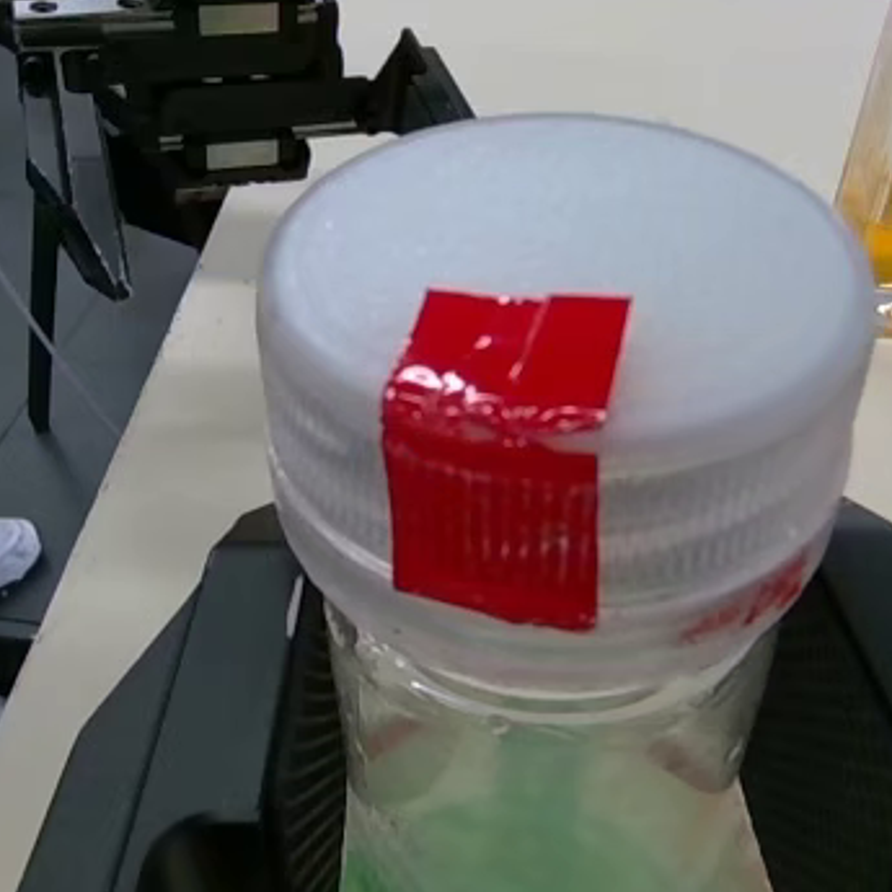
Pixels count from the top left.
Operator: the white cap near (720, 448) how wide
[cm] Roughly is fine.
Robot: 3 centimetres
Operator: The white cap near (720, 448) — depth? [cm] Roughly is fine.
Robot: 5 centimetres
